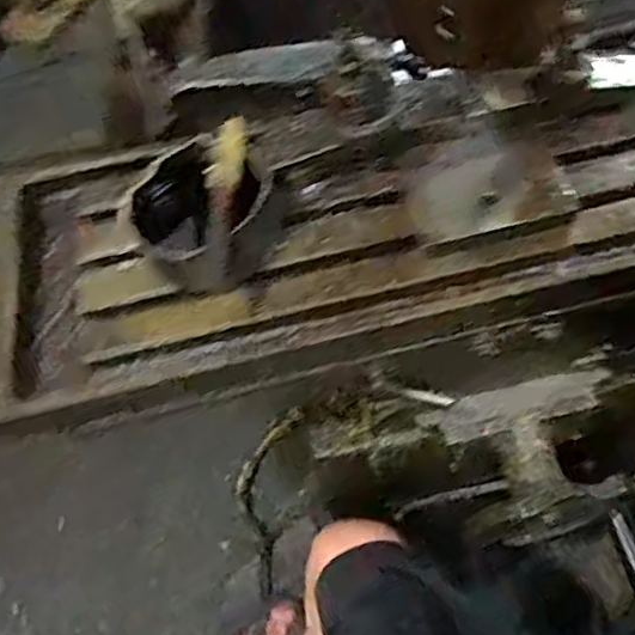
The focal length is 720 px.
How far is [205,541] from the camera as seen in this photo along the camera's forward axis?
1.383m

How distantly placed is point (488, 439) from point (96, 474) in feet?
3.125

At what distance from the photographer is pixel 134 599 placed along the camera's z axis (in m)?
1.352

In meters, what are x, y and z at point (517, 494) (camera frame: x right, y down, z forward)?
(0.190, 0.167, 0.667)

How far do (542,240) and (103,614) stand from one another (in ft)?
3.653

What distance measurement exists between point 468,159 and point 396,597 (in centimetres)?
38.6

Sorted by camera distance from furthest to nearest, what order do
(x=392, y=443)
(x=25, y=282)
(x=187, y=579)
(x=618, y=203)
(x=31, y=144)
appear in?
(x=31, y=144)
(x=187, y=579)
(x=392, y=443)
(x=25, y=282)
(x=618, y=203)

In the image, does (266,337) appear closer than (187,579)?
Yes

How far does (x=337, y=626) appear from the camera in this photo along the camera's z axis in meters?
0.650

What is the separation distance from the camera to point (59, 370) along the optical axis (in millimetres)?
612

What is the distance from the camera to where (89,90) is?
1547 millimetres

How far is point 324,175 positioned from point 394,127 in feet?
0.224

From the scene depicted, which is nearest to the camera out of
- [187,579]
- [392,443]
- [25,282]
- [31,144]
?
[25,282]

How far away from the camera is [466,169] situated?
579 millimetres

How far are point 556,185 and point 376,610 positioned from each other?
0.397m

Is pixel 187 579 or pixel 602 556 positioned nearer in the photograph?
pixel 602 556

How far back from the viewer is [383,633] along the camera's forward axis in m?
0.621

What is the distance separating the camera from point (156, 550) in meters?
1.376

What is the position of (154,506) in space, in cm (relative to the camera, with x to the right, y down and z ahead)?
(-28.9, 34.5, 139.3)

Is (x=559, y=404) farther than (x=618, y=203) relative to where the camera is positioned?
Yes

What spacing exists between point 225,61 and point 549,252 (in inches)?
13.35

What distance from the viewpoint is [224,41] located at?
2.467 ft

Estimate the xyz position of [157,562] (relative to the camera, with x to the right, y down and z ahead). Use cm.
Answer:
(-27.9, 44.0, 136.9)
